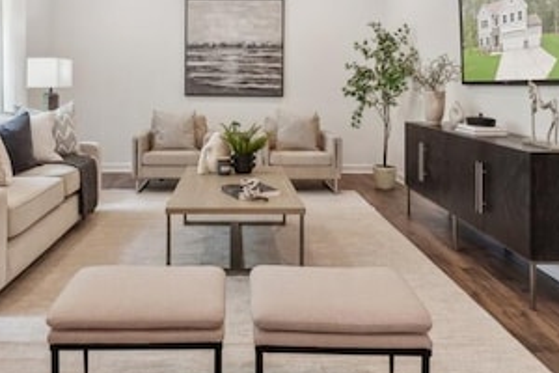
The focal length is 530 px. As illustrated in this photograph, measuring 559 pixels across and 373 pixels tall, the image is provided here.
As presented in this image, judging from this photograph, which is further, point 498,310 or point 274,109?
point 274,109

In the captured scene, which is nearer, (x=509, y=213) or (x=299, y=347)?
(x=299, y=347)

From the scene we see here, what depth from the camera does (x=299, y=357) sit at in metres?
2.43

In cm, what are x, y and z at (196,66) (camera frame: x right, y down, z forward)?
(-107, -155, 662)

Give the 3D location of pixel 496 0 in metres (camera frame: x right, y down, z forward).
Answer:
(1.58, -1.36, 3.87)

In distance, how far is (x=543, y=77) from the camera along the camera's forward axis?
339cm

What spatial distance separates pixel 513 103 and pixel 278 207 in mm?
1929

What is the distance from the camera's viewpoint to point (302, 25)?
21.8 feet

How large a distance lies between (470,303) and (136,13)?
17.2 feet

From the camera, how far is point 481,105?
14.3ft

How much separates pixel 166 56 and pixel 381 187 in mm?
3090

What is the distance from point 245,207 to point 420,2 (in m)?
3.64

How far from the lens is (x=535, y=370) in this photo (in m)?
2.40

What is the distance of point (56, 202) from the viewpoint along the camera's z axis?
11.9 ft

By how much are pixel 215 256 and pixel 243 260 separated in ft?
0.81

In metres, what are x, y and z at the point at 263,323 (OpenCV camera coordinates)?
(-0.06, 0.42, 1.74)

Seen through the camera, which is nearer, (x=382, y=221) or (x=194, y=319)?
(x=194, y=319)

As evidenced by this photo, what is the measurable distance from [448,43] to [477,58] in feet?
2.64

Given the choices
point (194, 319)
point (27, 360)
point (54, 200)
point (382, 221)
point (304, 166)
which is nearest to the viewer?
point (194, 319)

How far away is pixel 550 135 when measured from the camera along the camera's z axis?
3.33 m

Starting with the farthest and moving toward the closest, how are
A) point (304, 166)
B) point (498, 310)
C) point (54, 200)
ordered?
point (304, 166) > point (54, 200) > point (498, 310)

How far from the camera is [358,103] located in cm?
680

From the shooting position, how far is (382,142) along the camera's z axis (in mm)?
6920
